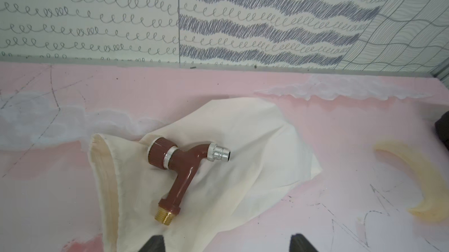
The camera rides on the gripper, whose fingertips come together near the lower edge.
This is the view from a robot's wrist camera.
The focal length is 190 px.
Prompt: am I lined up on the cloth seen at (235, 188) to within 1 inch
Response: No.

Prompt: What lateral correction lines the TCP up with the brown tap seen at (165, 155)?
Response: 3.3 inches to the left, approximately.

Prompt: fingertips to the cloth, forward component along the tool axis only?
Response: 5.0 inches along the approach axis.

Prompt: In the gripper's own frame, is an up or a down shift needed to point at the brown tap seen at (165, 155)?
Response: It's down in the gripper's frame.

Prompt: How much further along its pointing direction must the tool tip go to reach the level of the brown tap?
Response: About 6.3 inches, forward only.

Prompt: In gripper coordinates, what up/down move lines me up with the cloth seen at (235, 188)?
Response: The gripper should go 3.0 inches down.

